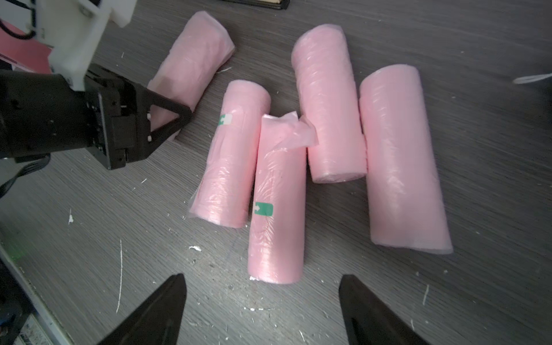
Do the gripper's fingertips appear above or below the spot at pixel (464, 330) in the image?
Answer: above
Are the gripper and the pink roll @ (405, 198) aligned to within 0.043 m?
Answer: no
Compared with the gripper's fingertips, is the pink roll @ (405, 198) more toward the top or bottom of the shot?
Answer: top
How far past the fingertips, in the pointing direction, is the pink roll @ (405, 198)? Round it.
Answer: 0.06 m
